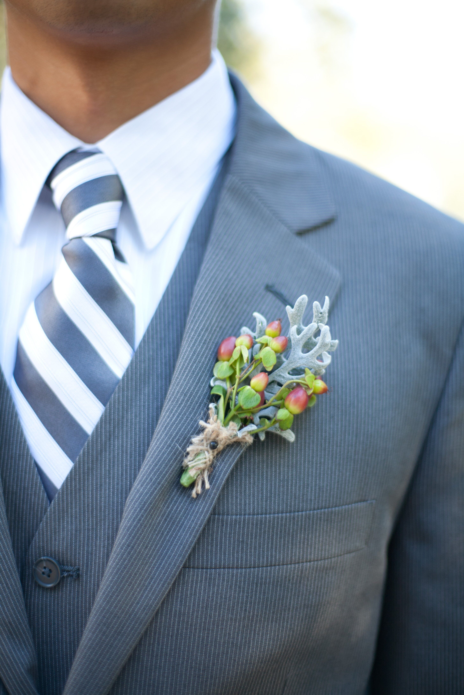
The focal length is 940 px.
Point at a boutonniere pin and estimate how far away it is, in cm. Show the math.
Location: (261, 386)
Opposite edges: (181, 484), (328, 297)
Span in the image = sqrt((328 - 181)^2 + (484 - 297)^2) = 238 px
Physical span ≈ 12.5 cm
Depth = focal length * physical span / span in the image = 940 * 12.5 / 238 = 49.4 cm
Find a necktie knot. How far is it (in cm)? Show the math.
Location: (87, 194)
Opposite edges: (74, 150), (99, 235)
Span in the image = sqrt((99 - 74)^2 + (235 - 150)^2) = 89 px
Physical span ≈ 5.3 cm
Depth = focal length * physical span / span in the image = 940 * 5.3 / 89 = 56.0 cm
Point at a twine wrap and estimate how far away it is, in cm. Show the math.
Location: (204, 451)
Opposite edges: (192, 496), (229, 422)
Span in the image = sqrt((229 - 192)^2 + (496 - 422)^2) = 83 px
Physical span ≈ 4.3 cm
Depth = focal length * physical span / span in the image = 940 * 4.3 / 83 = 48.7 cm
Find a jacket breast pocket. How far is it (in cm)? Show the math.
Location: (282, 537)
Opposite edges: (193, 550), (371, 523)
Span in the image = sqrt((371 - 193)^2 + (550 - 523)^2) = 180 px
Physical span ≈ 9.7 cm
Depth = focal length * physical span / span in the image = 940 * 9.7 / 180 = 50.7 cm
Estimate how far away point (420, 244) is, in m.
0.58
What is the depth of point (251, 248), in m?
0.56
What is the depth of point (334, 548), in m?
0.52
